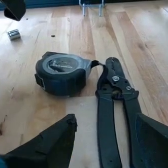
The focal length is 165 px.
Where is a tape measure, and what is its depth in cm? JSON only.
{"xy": [62, 73], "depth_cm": 18.4}
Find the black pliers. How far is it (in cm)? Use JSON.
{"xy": [106, 120], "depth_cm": 16.9}
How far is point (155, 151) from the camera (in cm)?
7.9
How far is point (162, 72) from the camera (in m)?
0.233
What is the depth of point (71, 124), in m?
0.089
